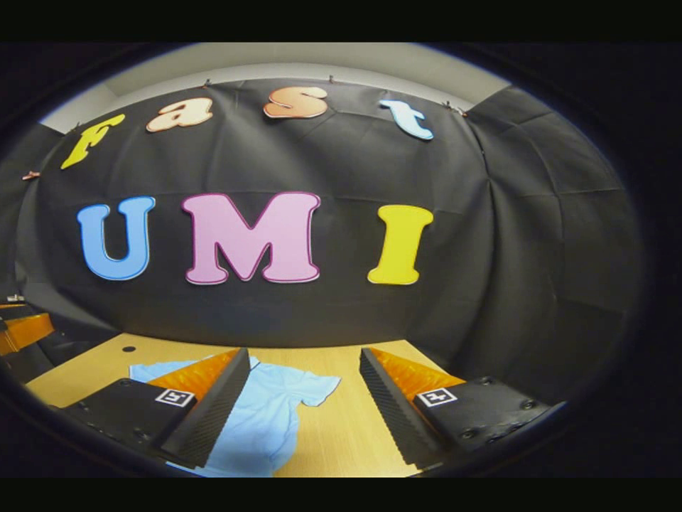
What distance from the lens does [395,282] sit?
661 millimetres

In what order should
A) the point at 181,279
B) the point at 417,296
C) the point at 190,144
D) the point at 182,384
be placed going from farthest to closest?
the point at 417,296
the point at 181,279
the point at 190,144
the point at 182,384

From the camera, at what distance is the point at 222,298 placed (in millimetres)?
537

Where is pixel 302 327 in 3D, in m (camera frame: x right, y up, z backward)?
(-0.116, -0.253, -0.634)

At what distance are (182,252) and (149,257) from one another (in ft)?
0.416

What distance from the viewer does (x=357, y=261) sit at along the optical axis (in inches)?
23.76

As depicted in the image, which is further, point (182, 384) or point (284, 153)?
point (284, 153)

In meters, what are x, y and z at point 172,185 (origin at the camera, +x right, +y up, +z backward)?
(-0.418, 0.226, -0.394)

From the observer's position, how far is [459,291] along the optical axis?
701 mm

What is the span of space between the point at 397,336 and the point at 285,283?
49.2cm

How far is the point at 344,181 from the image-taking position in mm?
519

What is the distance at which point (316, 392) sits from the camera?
1.429 feet

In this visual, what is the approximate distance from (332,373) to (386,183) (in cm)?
62.5

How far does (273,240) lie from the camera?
522 millimetres

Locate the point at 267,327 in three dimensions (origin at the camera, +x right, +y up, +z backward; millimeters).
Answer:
(-222, -250, -604)

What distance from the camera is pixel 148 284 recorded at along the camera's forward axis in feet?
1.468

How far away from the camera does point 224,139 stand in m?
0.399

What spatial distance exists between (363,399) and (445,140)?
918mm

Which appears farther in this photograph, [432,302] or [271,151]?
[432,302]

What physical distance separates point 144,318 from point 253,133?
29.84 inches

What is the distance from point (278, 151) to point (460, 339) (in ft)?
3.309

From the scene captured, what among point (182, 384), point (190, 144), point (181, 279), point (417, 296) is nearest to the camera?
point (182, 384)

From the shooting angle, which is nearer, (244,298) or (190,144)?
(190,144)
